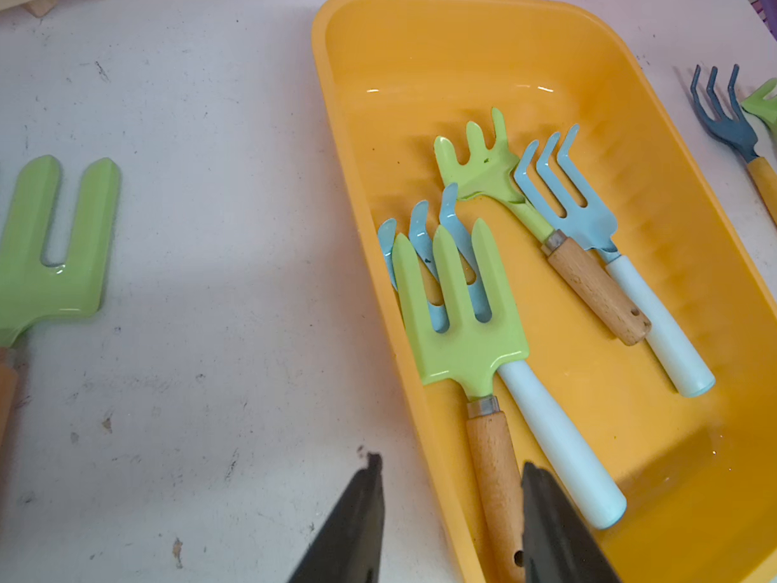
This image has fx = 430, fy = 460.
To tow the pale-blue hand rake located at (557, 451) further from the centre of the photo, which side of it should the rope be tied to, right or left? right
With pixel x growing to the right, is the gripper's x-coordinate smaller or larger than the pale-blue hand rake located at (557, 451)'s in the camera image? smaller
